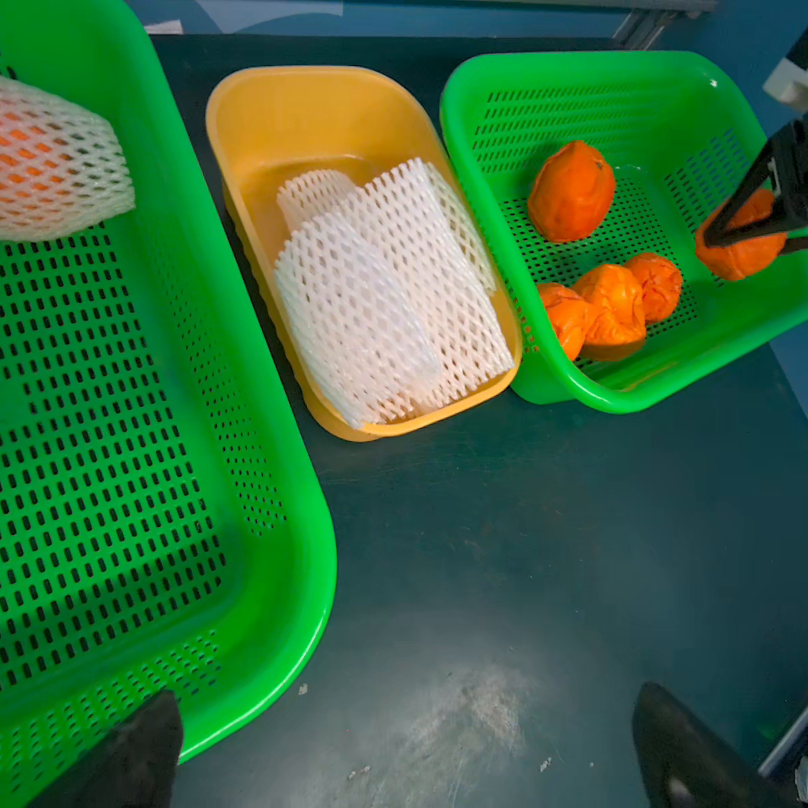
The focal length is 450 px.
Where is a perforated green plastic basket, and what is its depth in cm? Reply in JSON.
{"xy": [654, 108], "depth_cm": 44.7}
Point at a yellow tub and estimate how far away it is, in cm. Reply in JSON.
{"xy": [291, 119], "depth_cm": 32.5}
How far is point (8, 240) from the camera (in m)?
0.258
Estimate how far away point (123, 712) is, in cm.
20.6
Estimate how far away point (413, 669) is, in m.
0.310
